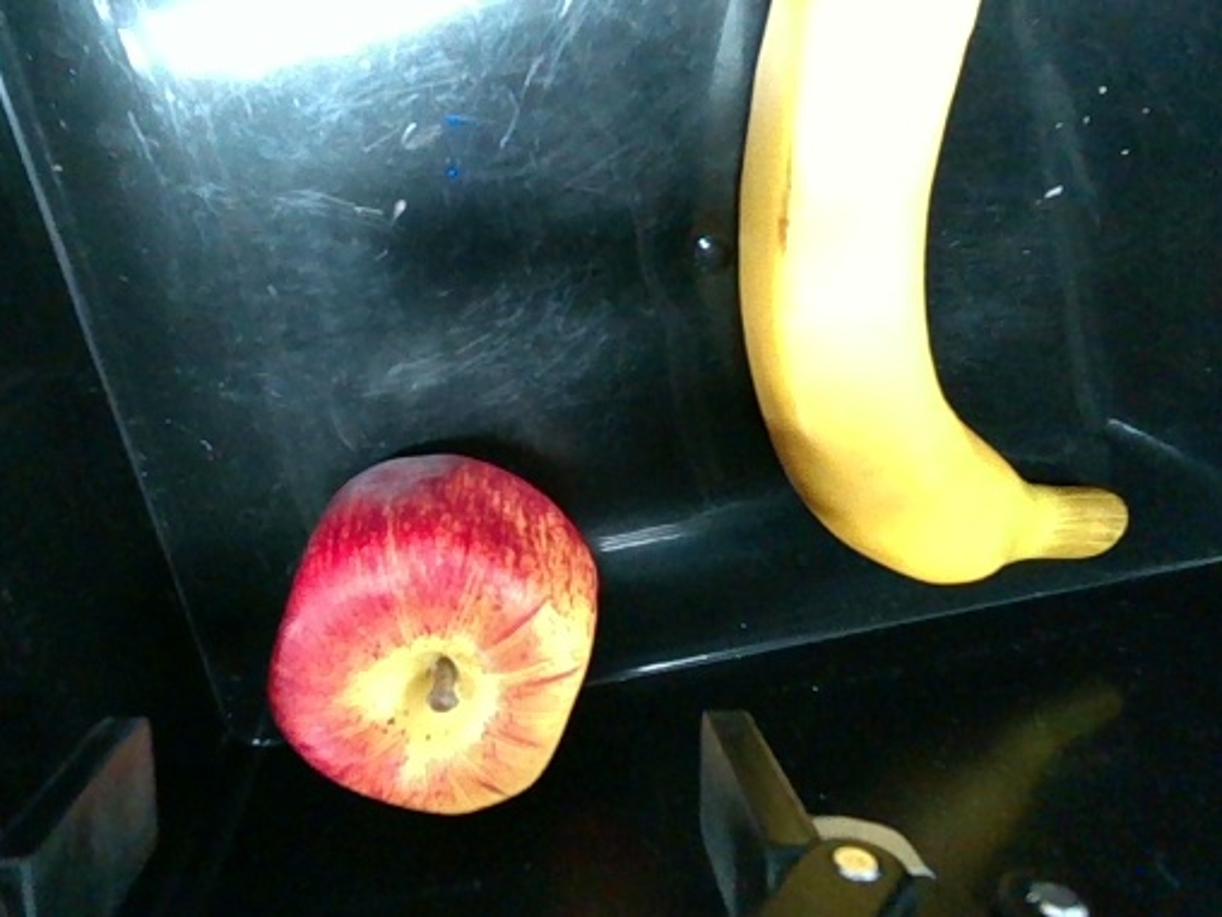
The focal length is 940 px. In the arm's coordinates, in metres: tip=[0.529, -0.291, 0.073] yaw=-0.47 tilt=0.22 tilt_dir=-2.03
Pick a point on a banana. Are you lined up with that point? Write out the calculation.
Banana: at (869, 229)
Where the gripper would land: (437, 668)
Error right in the image ~ 0.087 m
Error up in the image ~ 0.080 m
Image right, in the arm's axes = (cos(yaw), sin(yaw)) = (cos(-0.47), sin(-0.47)) = (0.892, -0.453)
Image up, in the arm's axes = (-sin(yaw), cos(yaw)) = (0.453, 0.892)
Move = error right * image right + error up * image up = 0.087 * (0.892, -0.453) + 0.080 * (0.453, 0.892) = (0.114, 0.032) m
Target = tip + move = (0.529, -0.291) + (0.114, 0.032) = (0.643, -0.259) m
Distance to move = sqrt(0.114**2 + 0.032**2) = 0.118 m
Lined up (within 0.02 m)? 0.118 >= 0.02, so no
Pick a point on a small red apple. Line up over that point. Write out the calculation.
Small red apple: at (436, 634)
Where the gripper would land: (437, 668)
Error right in the image ~ 0.000 m
Error up in the image ~ 0.009 m
Image right, in the arm's axes = (cos(yaw), sin(yaw)) = (cos(-0.47), sin(-0.47)) = (0.892, -0.453)
Image up, in the arm's axes = (-sin(yaw), cos(yaw)) = (0.453, 0.892)
Move = error right * image right + error up * image up = 0.000 * (0.892, -0.453) + 0.009 * (0.453, 0.892) = (0.004, 0.008) m
Target = tip + move = (0.529, -0.291) + (0.004, 0.008) = (0.533, -0.283) m
Distance to move = sqrt(0.004**2 + 0.008**2) = 0.009 m
Lined up before the move (within 0.02 m)? 0.009 < 0.02, so yes
